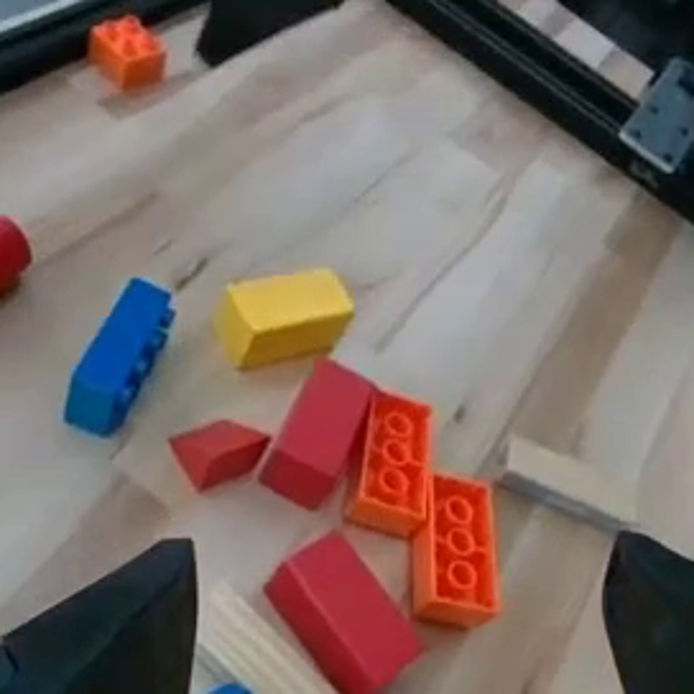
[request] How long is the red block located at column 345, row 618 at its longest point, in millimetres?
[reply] around 60mm
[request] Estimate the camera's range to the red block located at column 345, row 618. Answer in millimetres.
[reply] Maybe 318mm.
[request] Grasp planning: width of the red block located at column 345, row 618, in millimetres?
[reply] Around 38mm, I'd say.
